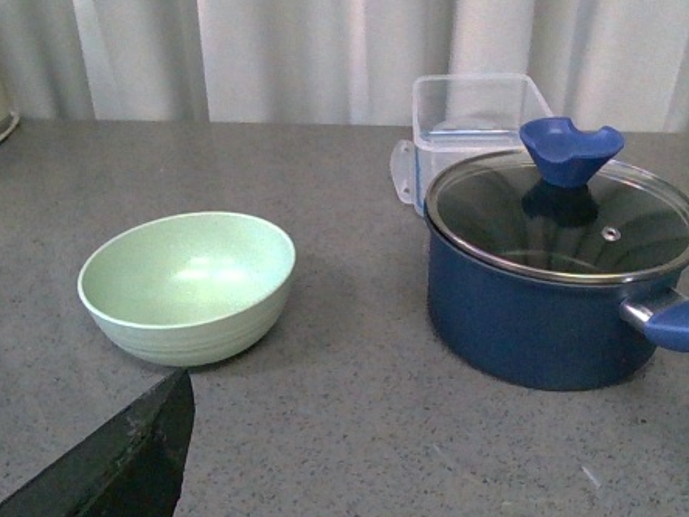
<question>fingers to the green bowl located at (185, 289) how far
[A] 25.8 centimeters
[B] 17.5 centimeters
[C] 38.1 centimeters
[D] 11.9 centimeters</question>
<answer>C</answer>
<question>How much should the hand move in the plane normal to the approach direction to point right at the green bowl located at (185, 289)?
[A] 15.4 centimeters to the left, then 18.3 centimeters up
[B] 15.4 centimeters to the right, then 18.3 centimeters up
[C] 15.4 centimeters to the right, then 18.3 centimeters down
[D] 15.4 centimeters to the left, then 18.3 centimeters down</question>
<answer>D</answer>
